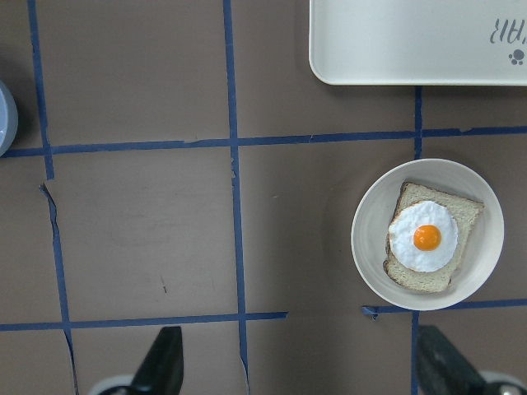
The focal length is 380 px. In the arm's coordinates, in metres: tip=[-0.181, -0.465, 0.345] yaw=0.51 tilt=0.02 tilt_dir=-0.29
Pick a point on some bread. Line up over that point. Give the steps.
Bread: at (465, 210)
Spot straight below the gripper: (271, 209)
Offset right in the image ≈ 0.252 m
Offset up in the image ≈ -0.001 m
Image right, in the arm's axes = (cos(yaw), sin(yaw)) = (cos(0.51), sin(0.51)) = (0.873, 0.488)
Image up, in the arm's axes = (-sin(yaw), cos(yaw)) = (-0.488, 0.873)
Move = offset right × image right + offset up × image up = 0.252 × (0.873, 0.488) + (-0.001) × (-0.488, 0.873) = (0.220, 0.122) m
New position = tip + move = (-0.181, -0.465) + (0.220, 0.122) = (0.039, -0.343) m
Length of the move = √(0.220² + 0.122²) = 0.252 m
Lined up already (within 0.02 m)? 0.252 ≥ 0.02, so no
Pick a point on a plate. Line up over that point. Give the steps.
Plate: at (447, 176)
Spot straight below the gripper: (271, 209)
Offset right in the image ≈ 0.229 m
Offset up in the image ≈ 0.043 m
Image right, in the arm's axes = (cos(yaw), sin(yaw)) = (cos(0.51), sin(0.51)) = (0.873, 0.488)
Image up, in the arm's axes = (-sin(yaw), cos(yaw)) = (-0.488, 0.873)
Move = offset right × image right + offset up × image up = 0.229 × (0.873, 0.488) + 0.043 × (-0.488, 0.873) = (0.179, 0.149) m
New position = tip + move = (-0.181, -0.465) + (0.179, 0.149) = (-0.002, -0.316) m
Length of the move = √(0.179² + 0.149²) = 0.233 m
Lined up already (within 0.02 m)? 0.233 ≥ 0.02, so no
